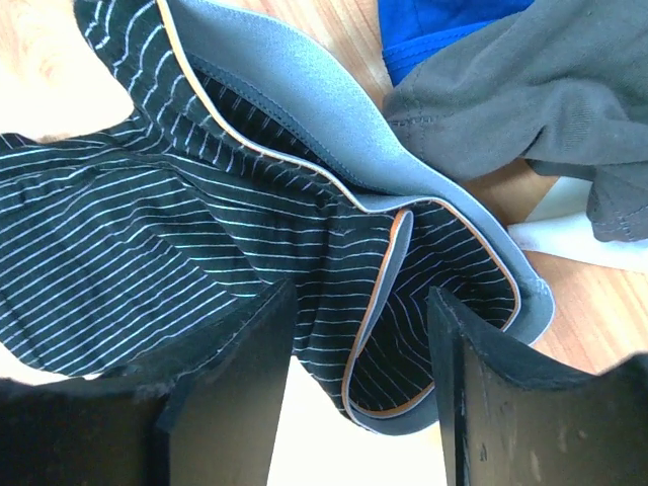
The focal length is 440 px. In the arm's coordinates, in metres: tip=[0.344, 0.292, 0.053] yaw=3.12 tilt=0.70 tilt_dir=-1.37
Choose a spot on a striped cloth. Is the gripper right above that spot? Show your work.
Striped cloth: pixel (130, 227)
Going straight down, the gripper lands at: (360, 293)
Offset right in the picture ≈ -0.105 m
Offset up in the picture ≈ 0.018 m
Picture right, in the arm's axes = (cos(yaw), sin(yaw)) = (cos(3.12), sin(3.12)) = (-1.000, 0.022)
Picture up, in the arm's axes = (-sin(yaw), cos(yaw)) = (-0.022, -1.000)
Move = offset right * picture right + offset up * picture up = -0.105 * (-1.000, 0.022) + 0.018 * (-0.022, -1.000) = (0.105, -0.020) m
Target = tip + move = (0.344, 0.292) + (0.105, -0.020) = (0.449, 0.272) m
Distance to move = sqrt(0.105^2 + (-0.020)^2) = 0.107 m
Lined up (within 0.02 m)? 0.107 >= 0.02, so no
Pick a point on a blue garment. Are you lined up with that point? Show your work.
Blue garment: pixel (421, 24)
Going straight down, the gripper lands at: (360, 293)
Offset right in the picture ≈ 0.018 m
Offset up in the picture ≈ 0.090 m
Picture right, in the arm's axes = (cos(yaw), sin(yaw)) = (cos(3.12), sin(3.12)) = (-1.000, 0.022)
Picture up, in the arm's axes = (-sin(yaw), cos(yaw)) = (-0.022, -1.000)
Move = offset right * picture right + offset up * picture up = 0.018 * (-1.000, 0.022) + 0.090 * (-0.022, -1.000) = (-0.020, -0.090) m
Target = tip + move = (0.344, 0.292) + (-0.020, -0.090) = (0.324, 0.202) m
Distance to move = sqrt((-0.020)^2 + (-0.090)^2) = 0.092 m
Lined up (within 0.02 m)? 0.092 >= 0.02, so no
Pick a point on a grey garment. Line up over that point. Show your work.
Grey garment: pixel (645, 95)
Going straight down, the gripper lands at: (360, 293)
Offset right in the picture ≈ 0.079 m
Offset up in the picture ≈ 0.061 m
Picture right, in the arm's axes = (cos(yaw), sin(yaw)) = (cos(3.12), sin(3.12)) = (-1.000, 0.022)
Picture up, in the arm's axes = (-sin(yaw), cos(yaw)) = (-0.022, -1.000)
Move = offset right * picture right + offset up * picture up = 0.079 * (-1.000, 0.022) + 0.061 * (-0.022, -1.000) = (-0.080, -0.059) m
Target = tip + move = (0.344, 0.292) + (-0.080, -0.059) = (0.264, 0.233) m
Distance to move = sqrt((-0.080)^2 + (-0.059)^2) = 0.099 m
Lined up before the move (within 0.02 m)? 0.099 >= 0.02, so no
